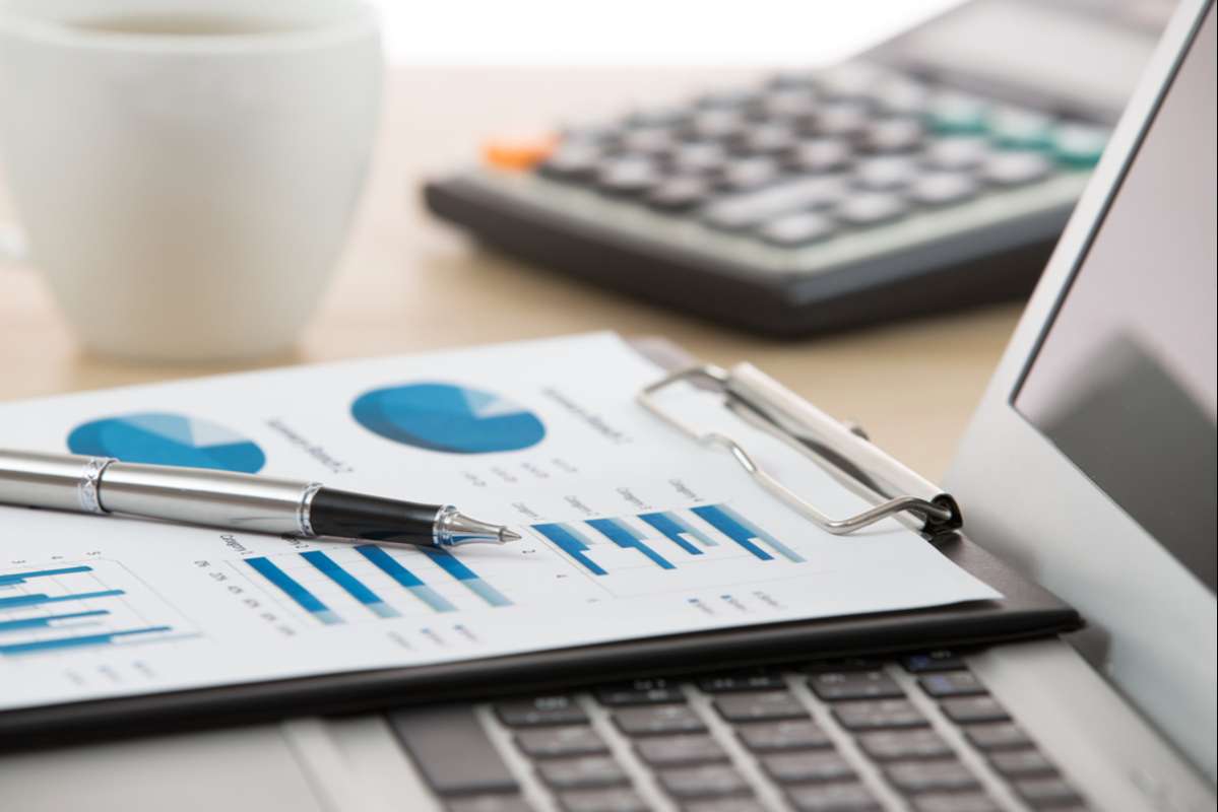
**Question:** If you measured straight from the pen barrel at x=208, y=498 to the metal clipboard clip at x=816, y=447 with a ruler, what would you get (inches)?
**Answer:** 5.4

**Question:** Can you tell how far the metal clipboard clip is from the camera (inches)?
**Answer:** 22.4

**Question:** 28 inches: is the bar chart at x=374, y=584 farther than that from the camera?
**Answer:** no

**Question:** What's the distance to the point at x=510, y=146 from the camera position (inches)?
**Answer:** 31.6

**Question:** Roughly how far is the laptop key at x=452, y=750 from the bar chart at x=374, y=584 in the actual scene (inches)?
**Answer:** 2.2

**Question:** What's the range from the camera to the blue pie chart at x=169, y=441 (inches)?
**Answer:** 22.3

